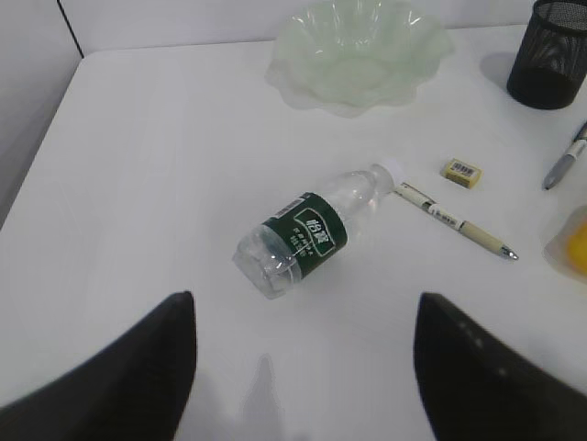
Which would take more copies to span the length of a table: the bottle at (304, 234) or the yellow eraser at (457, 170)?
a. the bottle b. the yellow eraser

b

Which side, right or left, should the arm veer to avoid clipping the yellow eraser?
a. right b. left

b

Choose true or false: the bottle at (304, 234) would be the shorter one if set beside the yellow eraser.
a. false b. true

a

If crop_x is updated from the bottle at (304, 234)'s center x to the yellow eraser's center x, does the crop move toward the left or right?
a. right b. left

a

